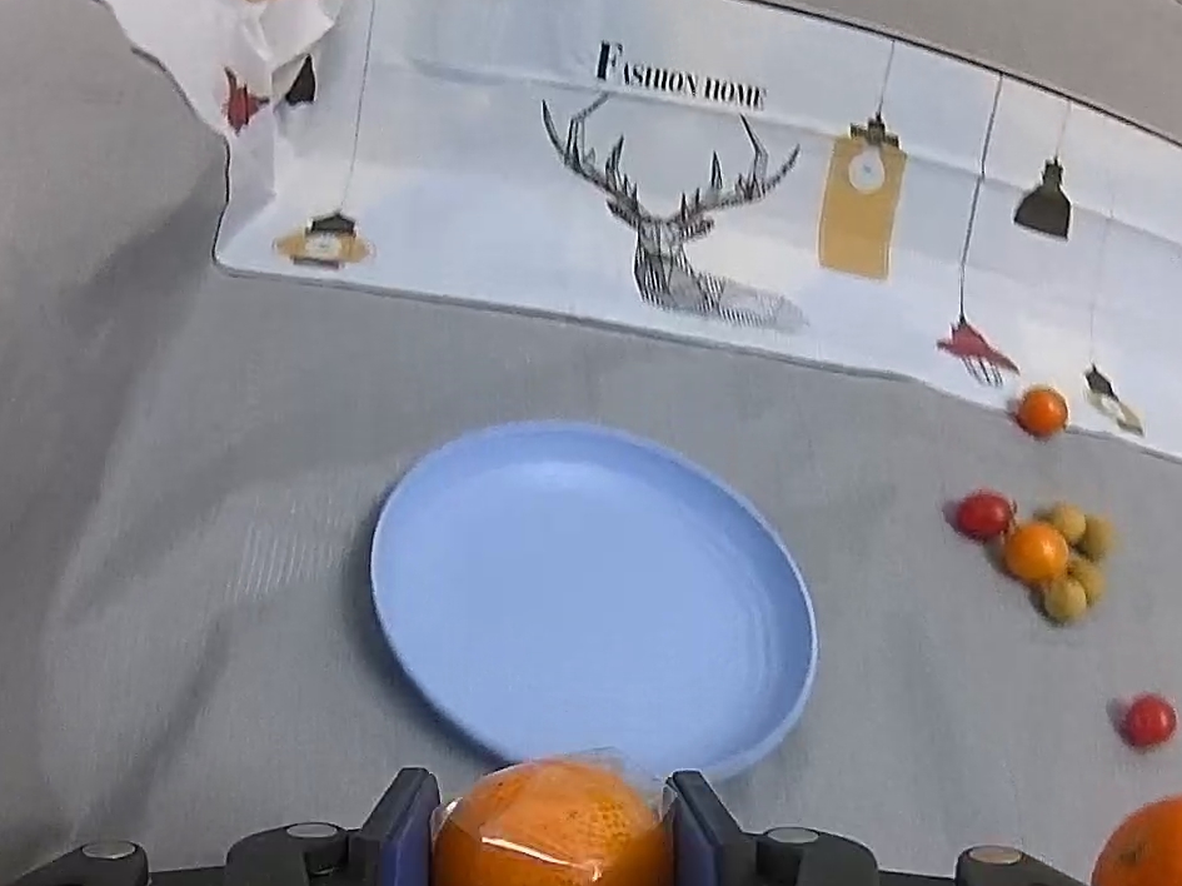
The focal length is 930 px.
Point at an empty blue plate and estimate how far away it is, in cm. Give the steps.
Pixel: (583, 607)
Opposite edges: (370, 561), (817, 644)
Size in pixels = √((817 - 370)² + (644 - 561)²) = 455 px
Physical size ≈ 19.7 cm
Distance = focal length · physical size / size in pixels = 930 · 19.7 / 455 = 40.3 cm
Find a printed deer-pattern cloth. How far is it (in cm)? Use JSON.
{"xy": [707, 207], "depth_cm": 65.3}
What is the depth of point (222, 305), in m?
0.49
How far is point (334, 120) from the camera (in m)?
0.60
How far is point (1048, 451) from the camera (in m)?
0.59
